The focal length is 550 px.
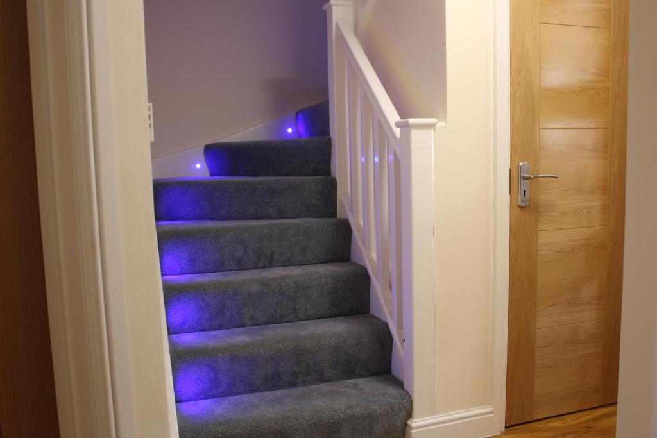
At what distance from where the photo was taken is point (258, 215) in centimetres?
272

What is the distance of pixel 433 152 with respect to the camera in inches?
79.4

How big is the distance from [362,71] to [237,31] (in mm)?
1548

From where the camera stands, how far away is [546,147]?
2.21m

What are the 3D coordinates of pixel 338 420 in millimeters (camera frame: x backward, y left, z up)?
(-1914, -35, -700)

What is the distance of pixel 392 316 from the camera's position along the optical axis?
7.27 ft

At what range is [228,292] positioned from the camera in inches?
86.3

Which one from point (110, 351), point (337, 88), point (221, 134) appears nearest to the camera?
point (110, 351)

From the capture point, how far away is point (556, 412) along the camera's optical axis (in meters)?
2.32

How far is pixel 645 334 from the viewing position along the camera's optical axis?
3.05 ft

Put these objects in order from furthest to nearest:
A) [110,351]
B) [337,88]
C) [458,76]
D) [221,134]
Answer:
[221,134] > [337,88] > [458,76] > [110,351]

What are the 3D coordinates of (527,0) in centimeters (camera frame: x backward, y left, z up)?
(-210, -76, 83)

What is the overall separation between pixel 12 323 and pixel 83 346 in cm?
11

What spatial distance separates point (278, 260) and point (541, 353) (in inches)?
46.4

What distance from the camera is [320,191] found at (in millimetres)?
2727

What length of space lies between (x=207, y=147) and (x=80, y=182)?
2.57 metres

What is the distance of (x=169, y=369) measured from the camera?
160cm

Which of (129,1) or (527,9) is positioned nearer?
(129,1)

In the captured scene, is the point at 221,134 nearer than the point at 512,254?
No

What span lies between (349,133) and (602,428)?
5.43 feet

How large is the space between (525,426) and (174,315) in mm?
1487

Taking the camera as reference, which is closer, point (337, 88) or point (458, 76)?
point (458, 76)

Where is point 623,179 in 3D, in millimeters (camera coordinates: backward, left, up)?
(-2367, -1269, 171)
